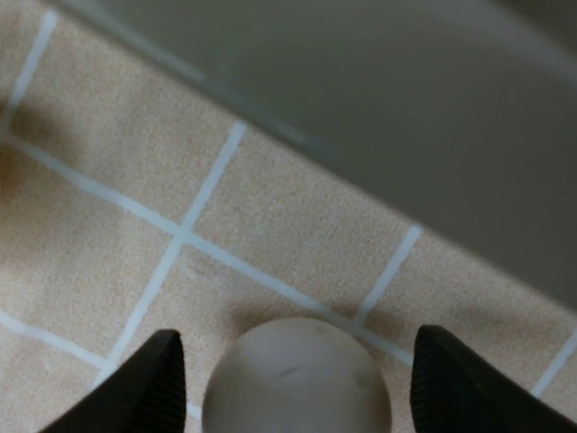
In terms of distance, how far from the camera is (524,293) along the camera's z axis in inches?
5.23

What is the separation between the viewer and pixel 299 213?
129mm

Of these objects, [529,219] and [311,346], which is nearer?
[311,346]

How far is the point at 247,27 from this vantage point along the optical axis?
12.1 cm

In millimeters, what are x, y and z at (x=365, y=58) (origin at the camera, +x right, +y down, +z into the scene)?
(17, -35, 123)

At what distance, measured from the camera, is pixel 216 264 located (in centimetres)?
13.1

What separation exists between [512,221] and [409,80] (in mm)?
41

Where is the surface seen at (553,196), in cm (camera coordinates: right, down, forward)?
(6.2, -0.5, 12.9)

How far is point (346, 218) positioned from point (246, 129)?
1.23 inches

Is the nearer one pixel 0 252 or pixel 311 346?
pixel 311 346

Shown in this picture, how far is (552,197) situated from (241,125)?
74 millimetres

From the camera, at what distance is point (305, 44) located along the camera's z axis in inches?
4.81

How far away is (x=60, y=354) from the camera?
13.5 centimetres

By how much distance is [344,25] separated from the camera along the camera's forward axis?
12.2 cm

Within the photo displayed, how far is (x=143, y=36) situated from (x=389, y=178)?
0.210ft

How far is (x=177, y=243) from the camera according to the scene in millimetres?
130

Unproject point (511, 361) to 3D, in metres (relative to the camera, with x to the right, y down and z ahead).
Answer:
(0.055, 0.036, 0.136)

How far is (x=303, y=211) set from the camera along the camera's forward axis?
0.423 ft

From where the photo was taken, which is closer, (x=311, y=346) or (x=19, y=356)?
(x=311, y=346)

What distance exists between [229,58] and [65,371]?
8.7 cm

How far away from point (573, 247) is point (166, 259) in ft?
0.318
